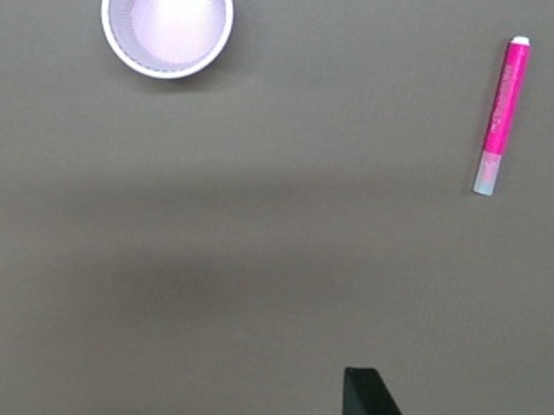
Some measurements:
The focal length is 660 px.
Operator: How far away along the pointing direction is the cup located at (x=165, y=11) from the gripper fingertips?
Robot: Roughly 38.3 cm ahead of the tips.
